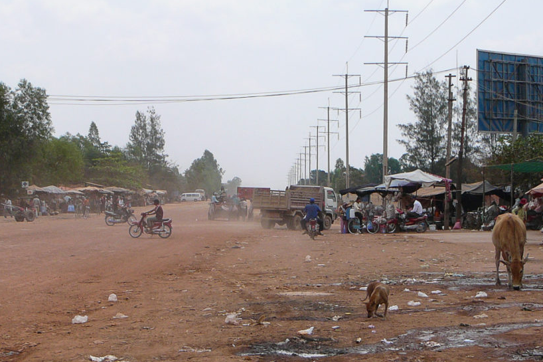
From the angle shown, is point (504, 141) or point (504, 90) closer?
point (504, 90)

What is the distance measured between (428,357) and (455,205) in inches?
1207

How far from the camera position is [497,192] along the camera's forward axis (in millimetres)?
35622

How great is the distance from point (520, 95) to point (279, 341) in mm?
31756

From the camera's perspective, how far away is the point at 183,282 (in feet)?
39.4

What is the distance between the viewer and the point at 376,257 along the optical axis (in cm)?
1703

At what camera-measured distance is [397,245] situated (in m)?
21.5

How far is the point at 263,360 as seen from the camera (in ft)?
19.9

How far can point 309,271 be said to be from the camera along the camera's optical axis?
13787 mm

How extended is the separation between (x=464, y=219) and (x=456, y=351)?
28143mm

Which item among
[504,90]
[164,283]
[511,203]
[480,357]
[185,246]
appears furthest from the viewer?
[504,90]

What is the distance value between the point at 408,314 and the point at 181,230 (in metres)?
22.1

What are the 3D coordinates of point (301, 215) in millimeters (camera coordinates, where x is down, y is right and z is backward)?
(1651, 1411, -31814)

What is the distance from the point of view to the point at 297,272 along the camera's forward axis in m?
13.5

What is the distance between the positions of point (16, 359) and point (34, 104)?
58.5m

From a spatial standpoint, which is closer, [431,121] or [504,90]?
[504,90]

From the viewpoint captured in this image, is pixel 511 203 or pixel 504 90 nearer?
pixel 511 203

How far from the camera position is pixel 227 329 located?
749 cm

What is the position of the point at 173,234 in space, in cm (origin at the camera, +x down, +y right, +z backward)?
(218, -401, -2730)

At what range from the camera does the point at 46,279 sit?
12328 mm

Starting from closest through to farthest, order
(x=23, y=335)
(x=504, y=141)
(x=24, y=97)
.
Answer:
(x=23, y=335) < (x=504, y=141) < (x=24, y=97)

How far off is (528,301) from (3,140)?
5638cm

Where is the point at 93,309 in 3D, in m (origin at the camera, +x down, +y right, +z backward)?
(1.76, -2.44, -9.12)
